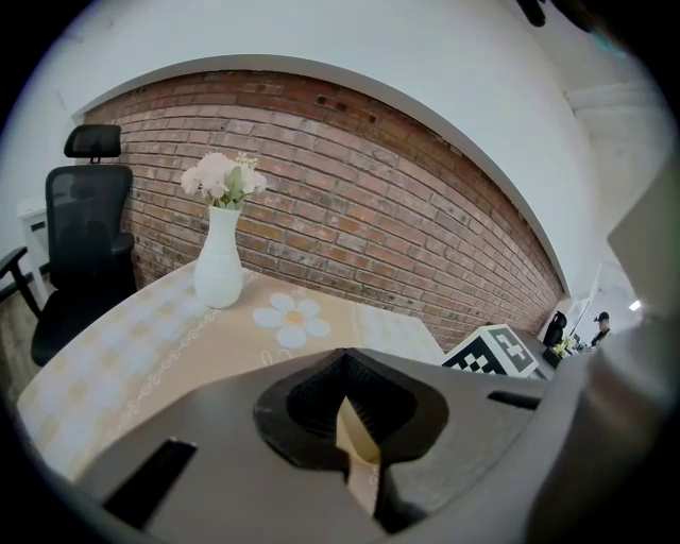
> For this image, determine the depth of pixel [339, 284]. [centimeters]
69 centimeters.
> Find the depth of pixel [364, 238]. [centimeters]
62 centimeters.
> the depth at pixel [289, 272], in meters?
0.65 meters.
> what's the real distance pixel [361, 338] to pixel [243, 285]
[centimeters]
34 centimeters.
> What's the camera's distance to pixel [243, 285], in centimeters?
40 centimeters.
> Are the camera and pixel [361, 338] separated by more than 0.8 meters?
No.
